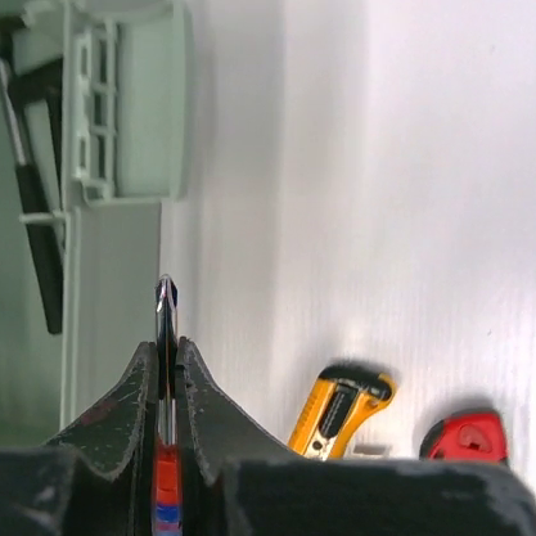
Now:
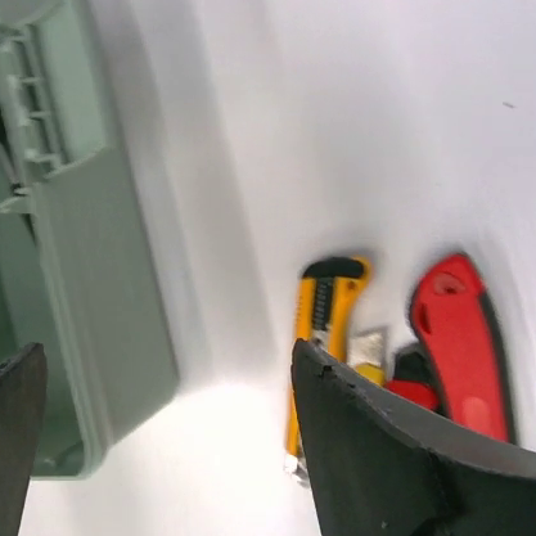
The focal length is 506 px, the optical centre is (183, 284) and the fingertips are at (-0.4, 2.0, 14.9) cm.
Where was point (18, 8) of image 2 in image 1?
out of view
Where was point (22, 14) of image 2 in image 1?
[111, 7]
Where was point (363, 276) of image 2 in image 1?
[386, 401]
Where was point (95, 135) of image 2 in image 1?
[163, 180]
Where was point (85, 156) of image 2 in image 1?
[141, 196]
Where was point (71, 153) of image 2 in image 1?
[122, 184]
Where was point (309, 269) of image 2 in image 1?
[329, 369]
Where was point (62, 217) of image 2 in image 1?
[92, 252]
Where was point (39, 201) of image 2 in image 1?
[75, 230]
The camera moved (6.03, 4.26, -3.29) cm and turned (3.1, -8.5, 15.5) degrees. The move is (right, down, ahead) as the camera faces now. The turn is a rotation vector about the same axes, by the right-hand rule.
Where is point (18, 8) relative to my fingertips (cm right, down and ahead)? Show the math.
Same point in image 1: out of view, so can't triangulate
Estimated depth ≈ 29.6 cm
Right of the camera ≈ -9.8 cm
Down from the camera ≈ -16.4 cm
Offset = (right, down, depth) − fingertips = (-9.8, -16.4, 29.6) − (-0.4, 2.0, 14.9) = (-9.4, -18.4, 14.7) cm
Between the fingers? no
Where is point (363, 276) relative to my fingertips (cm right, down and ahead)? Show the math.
Same point in image 1: (386, 401)
Lens distortion: small
With the camera's turn undone = (386, 401) rotated by (-3.1, 8.5, -15.5) degrees = (513, 366)
Disparity in x = 513 − 363 = 150 px
Pixels from centre = 513 − 183 = 330 px
Depth = (focal length × move right − pixels from centre × move ahead) ÷ disparity = (506 × 6.03 − 330 × (-3.29)) ÷ 150 = (3051.18 − (-1085.7)) ÷ 150 = 4136.88 ÷ 150 = 27.6 cm
Right of the camera = (x − centre x) × depth ÷ focal length = (363 − 183) × 27.6 ÷ 506 = 9.8 cm
Down from the camera = (y − centre y) × depth ÷ focal length = (276 − 284) × 27.6 ÷ 506 = -0.4 cm
Offset = (right, down, depth) − fingertips = (9.8, -0.4, 27.6) − (-0.4, 2.0, 14.9) = (10.2, -2.4, 12.7) cm
Between the fingers? no
